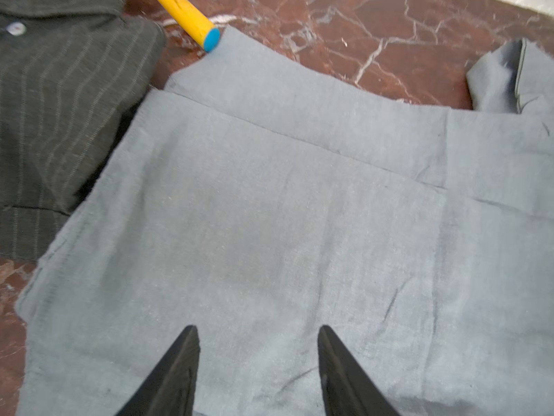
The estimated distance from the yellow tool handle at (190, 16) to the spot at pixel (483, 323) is 40.3 cm.
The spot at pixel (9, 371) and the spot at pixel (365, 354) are 27.9 cm apart.
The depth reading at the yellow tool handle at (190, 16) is 24.4 cm.
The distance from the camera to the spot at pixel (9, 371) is 16.0 cm.
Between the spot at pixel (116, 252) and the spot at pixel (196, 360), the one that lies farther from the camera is the spot at pixel (116, 252).
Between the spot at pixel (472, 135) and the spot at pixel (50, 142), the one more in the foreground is the spot at pixel (50, 142).
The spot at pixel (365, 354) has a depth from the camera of 20.4 cm.
